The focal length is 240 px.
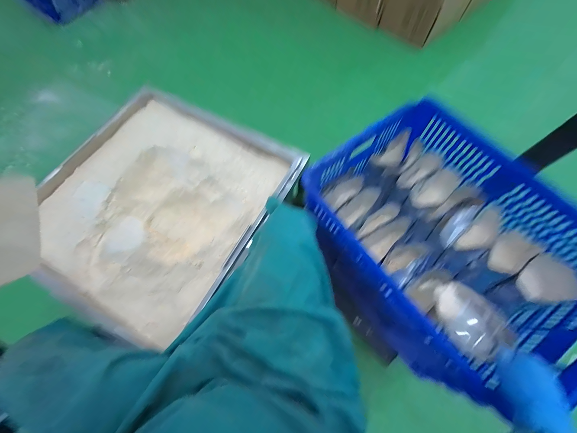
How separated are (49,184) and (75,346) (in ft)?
1.825

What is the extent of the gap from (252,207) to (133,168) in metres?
0.368

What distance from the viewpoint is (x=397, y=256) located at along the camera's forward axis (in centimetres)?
67.6

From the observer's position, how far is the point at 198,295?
2.053 ft

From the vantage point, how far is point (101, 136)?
2.636 ft

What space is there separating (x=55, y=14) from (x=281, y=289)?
2.648m

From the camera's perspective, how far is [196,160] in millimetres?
712

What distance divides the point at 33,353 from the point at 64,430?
15.2 cm

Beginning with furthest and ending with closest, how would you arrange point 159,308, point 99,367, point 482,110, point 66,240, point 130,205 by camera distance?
1. point 482,110
2. point 66,240
3. point 130,205
4. point 159,308
5. point 99,367

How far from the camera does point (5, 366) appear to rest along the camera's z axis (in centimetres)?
43.8

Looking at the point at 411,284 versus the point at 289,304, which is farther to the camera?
the point at 411,284

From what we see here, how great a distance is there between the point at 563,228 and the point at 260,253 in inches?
26.49

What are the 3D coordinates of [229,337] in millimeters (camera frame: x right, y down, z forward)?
(-109, 224, 450)

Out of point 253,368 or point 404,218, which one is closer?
point 253,368

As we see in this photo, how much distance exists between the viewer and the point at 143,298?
62.2cm

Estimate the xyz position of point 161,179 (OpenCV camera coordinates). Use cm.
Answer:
(-38.4, -11.3, 73.3)

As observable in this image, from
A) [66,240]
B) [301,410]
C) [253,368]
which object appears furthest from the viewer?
[66,240]

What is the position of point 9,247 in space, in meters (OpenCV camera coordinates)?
(-0.496, 0.054, 0.431)

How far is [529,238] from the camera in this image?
614 millimetres

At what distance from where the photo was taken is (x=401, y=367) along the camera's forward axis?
753 millimetres

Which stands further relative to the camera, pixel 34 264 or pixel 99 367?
pixel 34 264

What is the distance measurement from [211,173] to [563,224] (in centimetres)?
86.7

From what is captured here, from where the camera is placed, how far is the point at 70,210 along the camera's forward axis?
2.600 feet
